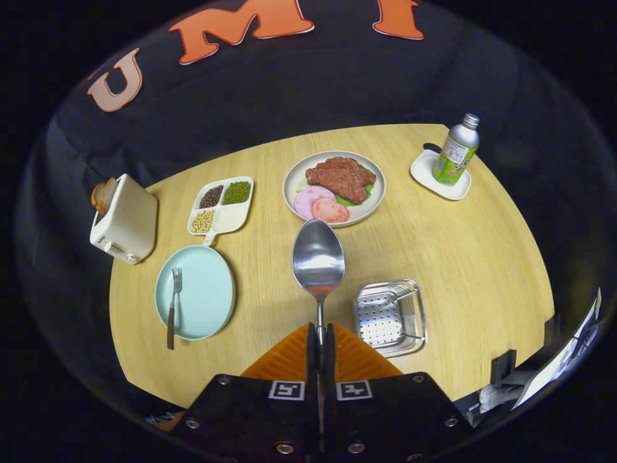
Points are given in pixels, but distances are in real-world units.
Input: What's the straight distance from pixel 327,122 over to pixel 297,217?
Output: Approximately 418 millimetres
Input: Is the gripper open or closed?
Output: Closed, holding a spoon.
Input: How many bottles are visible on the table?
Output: One bottle.
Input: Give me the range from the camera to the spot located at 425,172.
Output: Approximately 412 millimetres
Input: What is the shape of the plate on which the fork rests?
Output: The plate is round.
